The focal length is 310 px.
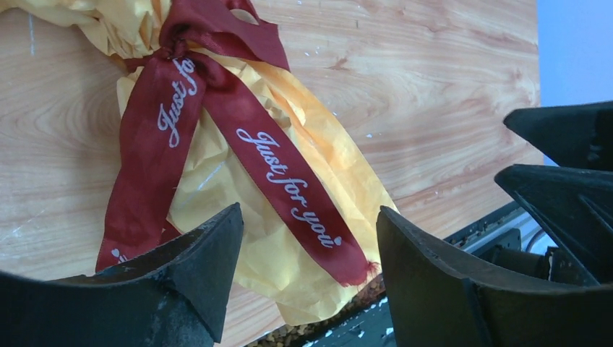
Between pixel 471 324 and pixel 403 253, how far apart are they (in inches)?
1.72

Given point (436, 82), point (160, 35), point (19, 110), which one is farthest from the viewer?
point (436, 82)

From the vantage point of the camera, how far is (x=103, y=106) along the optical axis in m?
0.171

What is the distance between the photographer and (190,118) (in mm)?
138

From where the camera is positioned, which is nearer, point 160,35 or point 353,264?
point 160,35

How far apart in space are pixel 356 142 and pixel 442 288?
22.4 cm

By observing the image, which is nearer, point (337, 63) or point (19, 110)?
point (19, 110)

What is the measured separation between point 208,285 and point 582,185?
174 mm

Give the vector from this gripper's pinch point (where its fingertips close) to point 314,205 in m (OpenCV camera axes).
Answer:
(0.003, -0.004, 0.000)

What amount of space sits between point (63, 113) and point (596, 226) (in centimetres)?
28.1

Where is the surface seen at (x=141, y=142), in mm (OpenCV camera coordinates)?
(-76, -15, 138)

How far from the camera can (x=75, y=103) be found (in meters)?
0.164

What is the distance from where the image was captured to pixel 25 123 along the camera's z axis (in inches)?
6.00

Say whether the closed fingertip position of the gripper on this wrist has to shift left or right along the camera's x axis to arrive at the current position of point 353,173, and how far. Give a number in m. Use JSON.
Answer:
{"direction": "right", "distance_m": 0.026}

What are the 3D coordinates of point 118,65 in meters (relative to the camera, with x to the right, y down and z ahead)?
(-0.110, -0.063, 0.176)

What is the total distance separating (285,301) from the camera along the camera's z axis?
174 mm

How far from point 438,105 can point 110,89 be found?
333 mm

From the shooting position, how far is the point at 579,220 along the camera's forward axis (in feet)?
0.525

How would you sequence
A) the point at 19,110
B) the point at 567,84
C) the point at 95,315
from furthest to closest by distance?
the point at 567,84
the point at 19,110
the point at 95,315

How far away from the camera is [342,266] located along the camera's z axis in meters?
0.156

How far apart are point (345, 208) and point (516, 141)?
1.561 ft

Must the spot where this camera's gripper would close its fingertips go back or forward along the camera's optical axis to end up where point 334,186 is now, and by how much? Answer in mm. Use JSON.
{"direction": "forward", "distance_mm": 27}

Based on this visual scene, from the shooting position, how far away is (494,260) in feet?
1.398

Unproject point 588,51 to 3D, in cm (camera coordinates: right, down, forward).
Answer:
(50.3, -22.7, 56.1)

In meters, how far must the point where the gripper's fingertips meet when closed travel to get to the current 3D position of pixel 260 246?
0.030

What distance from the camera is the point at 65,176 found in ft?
0.531

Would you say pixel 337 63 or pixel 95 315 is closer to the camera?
pixel 95 315
